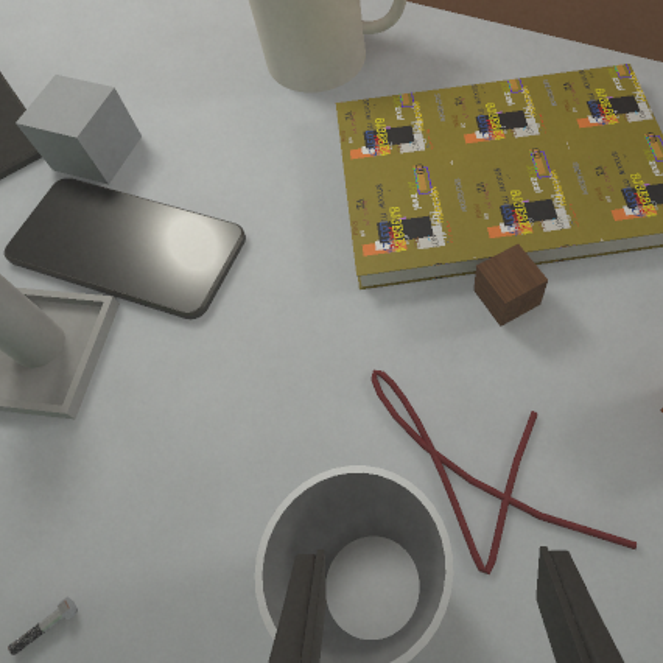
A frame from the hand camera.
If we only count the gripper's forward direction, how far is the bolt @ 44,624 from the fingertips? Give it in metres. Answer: 0.156 m.
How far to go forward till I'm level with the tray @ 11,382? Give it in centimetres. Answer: 25.7 cm along the approach axis.
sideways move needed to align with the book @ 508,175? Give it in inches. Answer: Should be 3.0 in to the right.
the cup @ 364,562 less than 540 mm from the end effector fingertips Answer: Yes
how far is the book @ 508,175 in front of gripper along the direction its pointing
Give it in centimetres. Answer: 32.7 cm from the fingertips.
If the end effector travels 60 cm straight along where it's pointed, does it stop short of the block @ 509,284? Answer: No
